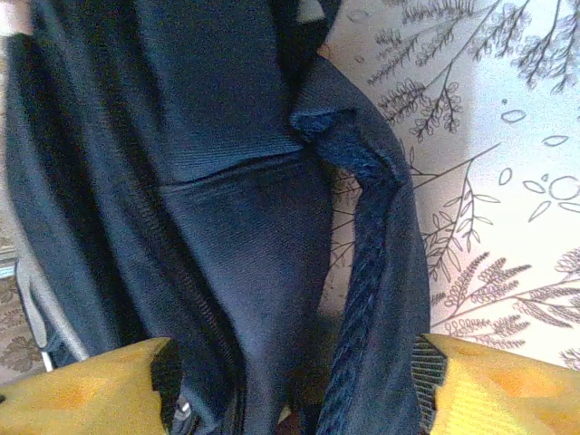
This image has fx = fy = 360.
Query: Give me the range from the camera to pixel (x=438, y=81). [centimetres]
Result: Close to 13.5 cm.
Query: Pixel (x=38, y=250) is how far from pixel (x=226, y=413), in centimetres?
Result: They're about 12.0 cm apart.
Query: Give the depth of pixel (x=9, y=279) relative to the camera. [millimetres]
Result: Looks like 702 mm.
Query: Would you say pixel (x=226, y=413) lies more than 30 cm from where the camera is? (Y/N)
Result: N
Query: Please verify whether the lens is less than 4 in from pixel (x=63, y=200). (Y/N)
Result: N
